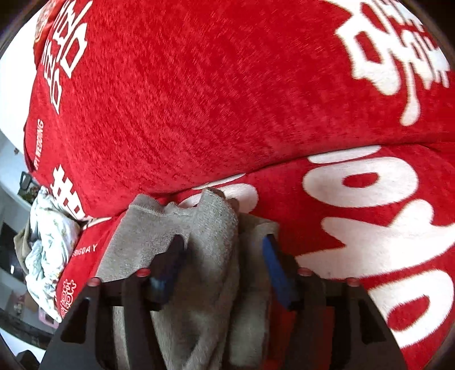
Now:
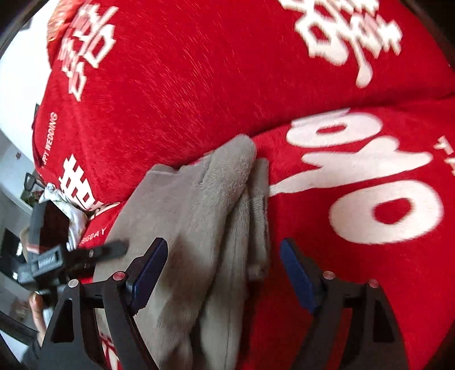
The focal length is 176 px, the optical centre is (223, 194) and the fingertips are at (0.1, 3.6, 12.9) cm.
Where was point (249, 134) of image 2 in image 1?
[254, 170]
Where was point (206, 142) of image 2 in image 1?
[198, 178]
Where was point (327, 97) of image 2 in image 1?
[363, 133]
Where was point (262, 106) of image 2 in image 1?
[276, 140]
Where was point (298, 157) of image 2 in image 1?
[317, 220]
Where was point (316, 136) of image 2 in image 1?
[343, 189]
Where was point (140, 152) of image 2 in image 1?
[124, 181]
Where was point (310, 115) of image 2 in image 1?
[337, 151]
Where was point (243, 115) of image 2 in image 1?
[249, 151]
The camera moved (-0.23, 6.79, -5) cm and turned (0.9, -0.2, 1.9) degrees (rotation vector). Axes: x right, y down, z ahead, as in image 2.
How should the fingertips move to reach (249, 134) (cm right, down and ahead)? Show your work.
In image 1: (254, 170)
Lens distortion: too large to triangulate
Depth ≈ 26.5 cm
Right of the camera ≈ 4.1 cm
Down from the camera ≈ -9.5 cm
Offset = (right, down, depth) − fingertips = (4.1, -9.5, 26.5) − (0.1, 3.6, 12.9) = (4.0, -13.1, 13.6) cm
Would closing now pinch that exact spot? no
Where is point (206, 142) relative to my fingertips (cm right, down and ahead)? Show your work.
In image 1: (198, 178)
Lens distortion: small
Corrected for the turn = (198, 178) rotated by (-0.9, 0.2, -1.9) degrees = (198, 182)
Disparity in y = 182 − 142 = 40 px
Pixels from centre = 182 − 194 = -12 px
Depth = (focal length × move down − pixels from centre × move ahead) / disparity = (176 × 6.79 − (-12) × (-5)) / 40 = (1195.04 − 60) / 40 = 1135.04 / 40 = 28.4 cm
Right of the camera ≈ -2.9 cm
Down from the camera ≈ -8.6 cm
Offset = (right, down, depth) − fingertips = (-2.9, -8.6, 28.4) − (0.1, 3.6, 12.9) = (-3.0, -12.2, 15.5) cm
Would closing now pinch that exact spot? no
